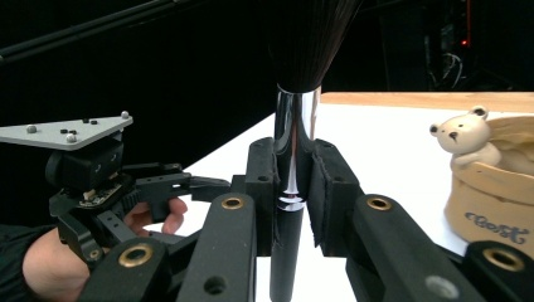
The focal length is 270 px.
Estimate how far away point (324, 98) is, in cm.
65.0
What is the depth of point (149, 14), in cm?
90.0
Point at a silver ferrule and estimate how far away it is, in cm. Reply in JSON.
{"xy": [297, 103], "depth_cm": 8.3}
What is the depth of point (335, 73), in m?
1.547
